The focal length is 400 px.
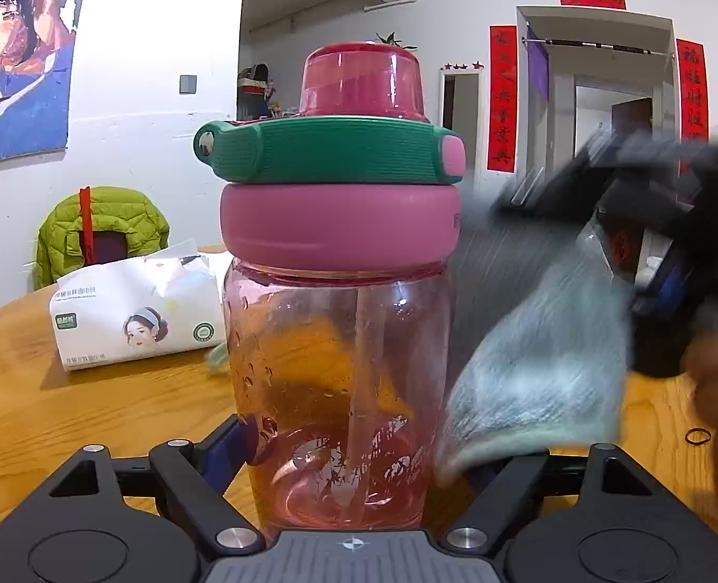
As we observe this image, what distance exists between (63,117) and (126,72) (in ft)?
1.070

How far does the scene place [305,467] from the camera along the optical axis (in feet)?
0.342

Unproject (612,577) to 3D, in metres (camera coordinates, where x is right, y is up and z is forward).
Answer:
(0.039, -0.042, 0.038)

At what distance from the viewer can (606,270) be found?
0.361ft

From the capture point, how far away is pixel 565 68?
2.903m

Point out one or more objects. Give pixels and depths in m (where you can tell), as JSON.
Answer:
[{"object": "cloth", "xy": [544, 358]}, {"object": "green jacket", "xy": [100, 226], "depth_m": 1.144}, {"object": "wooden table", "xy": [6, 407]}, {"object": "clear pink bottle", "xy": [338, 381]}, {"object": "white tissue pack", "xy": [138, 312], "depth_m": 0.287}, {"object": "black hair band", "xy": [697, 436]}]

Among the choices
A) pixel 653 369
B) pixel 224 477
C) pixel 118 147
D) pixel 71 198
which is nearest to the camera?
pixel 224 477

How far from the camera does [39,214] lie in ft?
3.511

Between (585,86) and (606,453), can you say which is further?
(585,86)

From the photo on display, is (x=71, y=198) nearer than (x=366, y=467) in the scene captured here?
No

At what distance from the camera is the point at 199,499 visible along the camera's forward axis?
0.067 meters

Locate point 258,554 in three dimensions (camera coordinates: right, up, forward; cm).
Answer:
(-1.7, -4.3, 5.3)

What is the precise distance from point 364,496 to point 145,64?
1.790 m

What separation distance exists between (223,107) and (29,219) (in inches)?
39.74

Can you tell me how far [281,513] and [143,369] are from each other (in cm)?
23.6

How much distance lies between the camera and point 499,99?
235.7 cm

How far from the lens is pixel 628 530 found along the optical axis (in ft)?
0.158

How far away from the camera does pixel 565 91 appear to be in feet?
9.882
